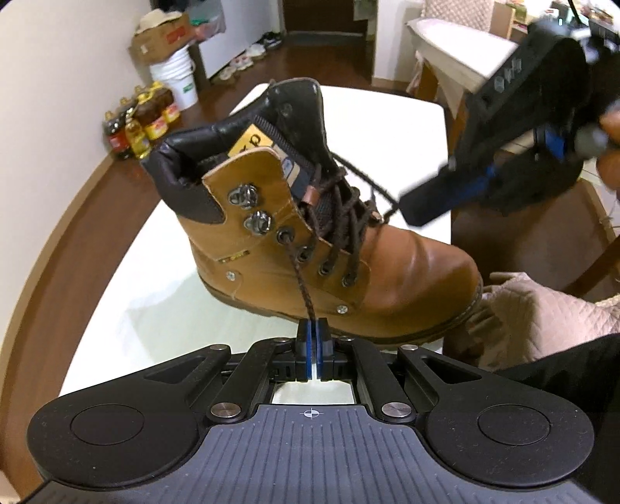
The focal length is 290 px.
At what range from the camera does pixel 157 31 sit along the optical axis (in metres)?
1.273

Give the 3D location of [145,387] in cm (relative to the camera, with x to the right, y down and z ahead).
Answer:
(-4.4, 3.5, 6.2)

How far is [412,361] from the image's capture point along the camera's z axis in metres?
0.081

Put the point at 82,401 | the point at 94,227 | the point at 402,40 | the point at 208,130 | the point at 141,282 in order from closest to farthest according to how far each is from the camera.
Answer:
1. the point at 82,401
2. the point at 208,130
3. the point at 141,282
4. the point at 94,227
5. the point at 402,40

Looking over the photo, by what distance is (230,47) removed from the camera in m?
2.048

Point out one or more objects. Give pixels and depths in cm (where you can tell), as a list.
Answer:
- white table (154, 294): 31.8 cm
- white bucket (176, 77): 162.7 cm
- tan leather boot (407, 267)
- quilted pink cushion (542, 310): 49.8 cm

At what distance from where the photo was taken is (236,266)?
195mm

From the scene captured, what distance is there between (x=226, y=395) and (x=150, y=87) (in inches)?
85.29

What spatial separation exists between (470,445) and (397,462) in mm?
16

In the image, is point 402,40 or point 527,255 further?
point 402,40

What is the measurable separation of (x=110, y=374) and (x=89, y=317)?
42.44 inches

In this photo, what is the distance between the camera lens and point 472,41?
644mm

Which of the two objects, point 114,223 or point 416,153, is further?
point 114,223

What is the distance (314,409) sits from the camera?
0.061 metres

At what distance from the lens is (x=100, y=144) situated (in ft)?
4.678

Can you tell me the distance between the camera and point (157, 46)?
53.34 inches

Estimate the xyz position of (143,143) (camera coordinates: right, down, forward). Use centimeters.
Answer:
(-105.9, -70.1, 152.8)

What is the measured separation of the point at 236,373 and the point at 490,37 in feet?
4.375
